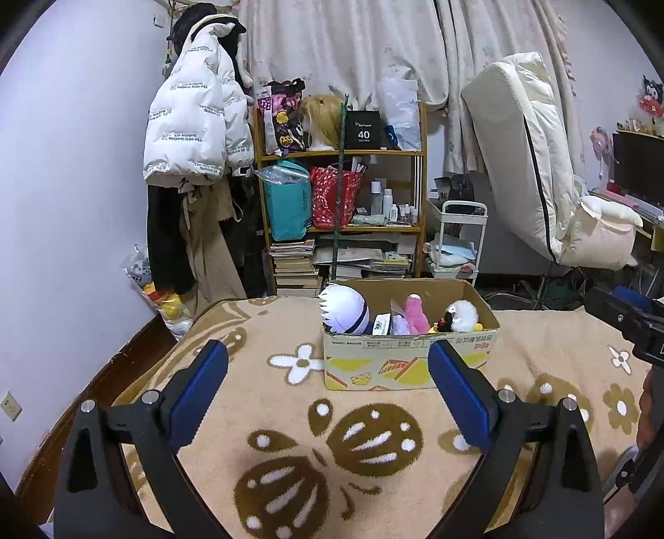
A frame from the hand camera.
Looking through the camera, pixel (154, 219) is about 82 cm away.
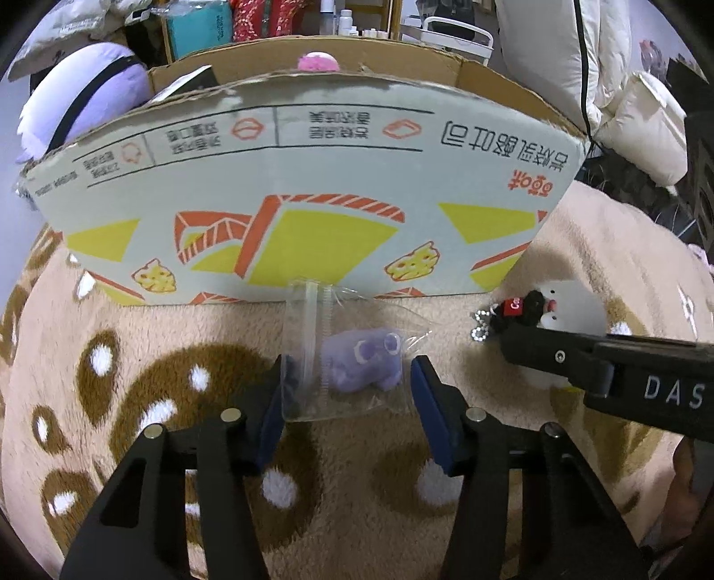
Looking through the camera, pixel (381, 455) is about 11 cm away.
